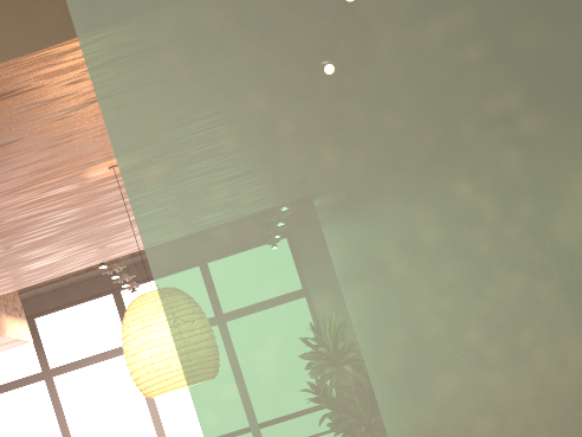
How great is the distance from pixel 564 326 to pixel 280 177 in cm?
58

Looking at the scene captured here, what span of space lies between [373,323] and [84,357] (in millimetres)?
9930

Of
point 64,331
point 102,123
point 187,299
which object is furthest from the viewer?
point 64,331

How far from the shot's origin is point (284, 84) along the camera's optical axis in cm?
197

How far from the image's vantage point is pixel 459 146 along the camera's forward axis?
1.97 m

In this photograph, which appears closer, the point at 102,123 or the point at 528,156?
the point at 528,156

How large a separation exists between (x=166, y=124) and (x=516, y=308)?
72cm

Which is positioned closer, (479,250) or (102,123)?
(479,250)

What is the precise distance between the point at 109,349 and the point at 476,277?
991 cm

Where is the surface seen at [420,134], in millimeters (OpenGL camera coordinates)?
(232, 147, -1971)

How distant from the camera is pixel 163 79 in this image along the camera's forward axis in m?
1.97

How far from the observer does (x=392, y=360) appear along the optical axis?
6.25 ft

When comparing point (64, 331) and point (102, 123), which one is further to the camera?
point (64, 331)

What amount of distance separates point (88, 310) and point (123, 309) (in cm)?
40

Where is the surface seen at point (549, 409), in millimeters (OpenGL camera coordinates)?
(464, -344, -1905)

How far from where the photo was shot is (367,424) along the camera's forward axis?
189 centimetres

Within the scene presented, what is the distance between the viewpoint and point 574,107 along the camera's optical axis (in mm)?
1992

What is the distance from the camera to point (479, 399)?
6.24ft

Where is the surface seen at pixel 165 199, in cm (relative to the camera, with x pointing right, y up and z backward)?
(-23, 3, -193)

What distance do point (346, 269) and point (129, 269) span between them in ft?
32.3

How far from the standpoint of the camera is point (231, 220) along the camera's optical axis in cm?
193

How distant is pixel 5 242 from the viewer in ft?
17.9

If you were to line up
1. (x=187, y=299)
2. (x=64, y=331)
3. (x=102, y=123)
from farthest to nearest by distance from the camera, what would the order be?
1. (x=64, y=331)
2. (x=102, y=123)
3. (x=187, y=299)
